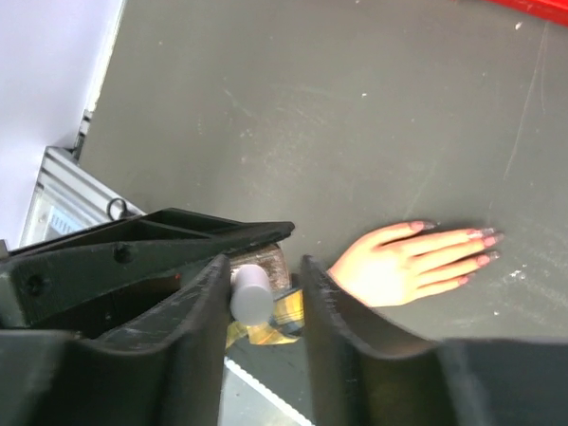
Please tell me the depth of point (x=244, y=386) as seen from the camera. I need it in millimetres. 529 millimetres
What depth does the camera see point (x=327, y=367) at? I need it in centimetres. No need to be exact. 7 centimetres
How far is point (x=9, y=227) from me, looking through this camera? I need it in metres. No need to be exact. 0.66 metres
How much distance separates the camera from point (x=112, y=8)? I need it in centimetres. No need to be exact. 58 centimetres
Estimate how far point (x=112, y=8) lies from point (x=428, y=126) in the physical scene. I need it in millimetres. 521 millimetres
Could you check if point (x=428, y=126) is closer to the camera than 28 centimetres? No
